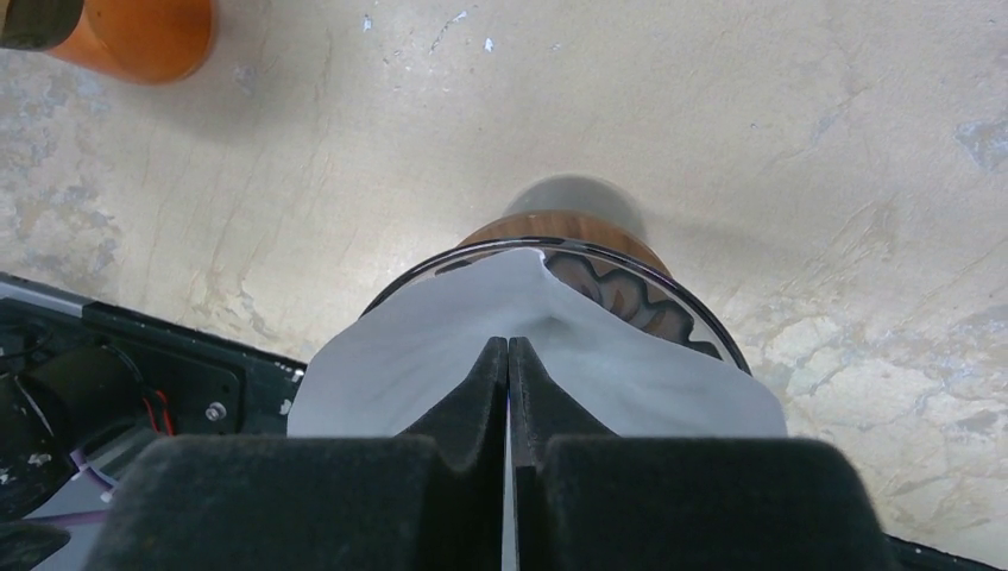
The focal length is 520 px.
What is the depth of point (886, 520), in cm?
34.3
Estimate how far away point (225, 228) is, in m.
0.344
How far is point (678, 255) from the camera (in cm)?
30.9
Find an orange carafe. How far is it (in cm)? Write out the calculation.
Location: (138, 41)
Edge pixels: (63, 42), (210, 42)
Size in the image = 210 - 63 = 147 px
Actual size ≈ 7.5 cm
Distance from the camera = focal length × actual size / size in the image = 520 × 7.5 / 147 = 26.5 cm
